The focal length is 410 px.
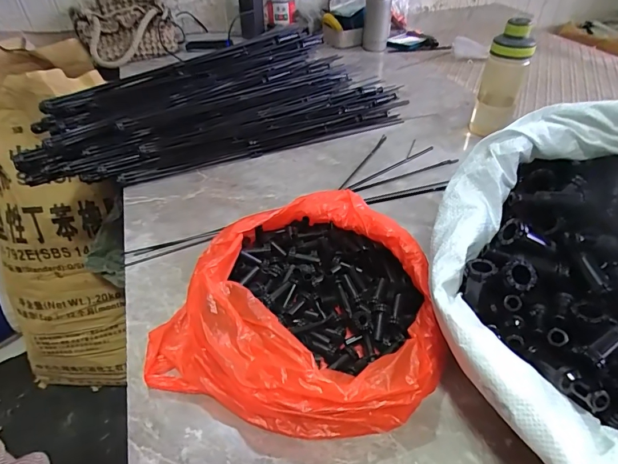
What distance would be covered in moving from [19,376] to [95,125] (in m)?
1.081

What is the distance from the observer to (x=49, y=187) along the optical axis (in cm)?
90.8

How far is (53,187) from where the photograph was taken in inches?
35.76

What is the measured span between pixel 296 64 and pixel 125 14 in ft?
2.222

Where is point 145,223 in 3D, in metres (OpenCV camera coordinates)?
(-0.234, -0.013, 0.580)

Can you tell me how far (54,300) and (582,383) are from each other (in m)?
1.136

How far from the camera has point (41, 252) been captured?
97.7 centimetres

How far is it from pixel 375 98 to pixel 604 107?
0.532 metres

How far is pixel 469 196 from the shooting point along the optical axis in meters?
0.385

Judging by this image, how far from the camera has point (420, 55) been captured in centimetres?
114.6

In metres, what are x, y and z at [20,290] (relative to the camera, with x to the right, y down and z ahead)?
(-0.740, 0.149, 1.042)

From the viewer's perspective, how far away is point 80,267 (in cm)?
100.5

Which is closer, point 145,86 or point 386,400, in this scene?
point 386,400

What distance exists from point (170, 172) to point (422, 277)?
18.26 inches

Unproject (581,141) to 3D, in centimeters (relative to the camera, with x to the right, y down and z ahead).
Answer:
(25.4, -8.5, 37.9)

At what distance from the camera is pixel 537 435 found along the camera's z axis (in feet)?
0.881

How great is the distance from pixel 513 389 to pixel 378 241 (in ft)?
0.708

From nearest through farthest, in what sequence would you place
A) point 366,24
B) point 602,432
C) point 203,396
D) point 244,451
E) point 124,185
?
point 602,432 → point 244,451 → point 203,396 → point 124,185 → point 366,24

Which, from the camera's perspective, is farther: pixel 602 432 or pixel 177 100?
pixel 177 100

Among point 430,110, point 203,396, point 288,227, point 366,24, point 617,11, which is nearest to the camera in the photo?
point 203,396

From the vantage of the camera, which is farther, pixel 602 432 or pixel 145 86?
pixel 145 86

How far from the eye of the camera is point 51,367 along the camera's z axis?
1171 millimetres

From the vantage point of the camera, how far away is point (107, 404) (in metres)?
1.233
